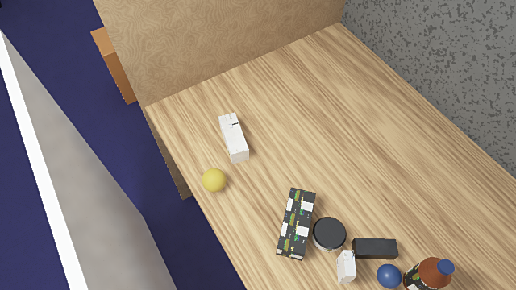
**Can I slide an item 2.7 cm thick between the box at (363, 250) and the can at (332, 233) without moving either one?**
no

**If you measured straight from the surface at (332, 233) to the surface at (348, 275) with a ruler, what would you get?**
12.4 cm

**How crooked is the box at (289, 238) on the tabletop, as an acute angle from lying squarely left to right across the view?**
76°

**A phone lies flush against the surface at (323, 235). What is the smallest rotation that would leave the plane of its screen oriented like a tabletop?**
0°

